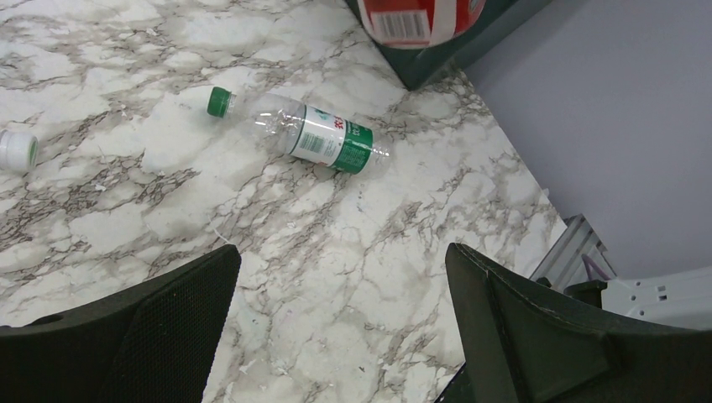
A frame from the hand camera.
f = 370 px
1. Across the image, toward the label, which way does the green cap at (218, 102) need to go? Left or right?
right
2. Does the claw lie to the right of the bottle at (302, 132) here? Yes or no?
yes
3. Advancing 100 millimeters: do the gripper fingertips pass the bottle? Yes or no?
no
